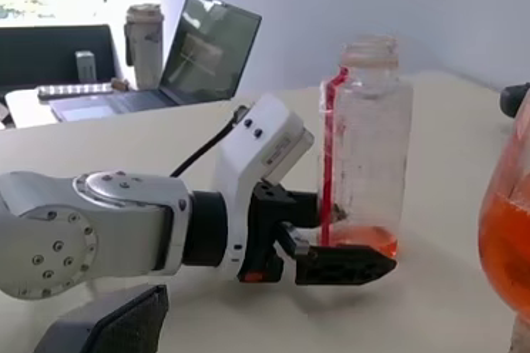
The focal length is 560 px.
The bottle located at (366,100) measures 6cm across.
The real-world length of the bottle located at (366,100) comes to approximately 13cm.
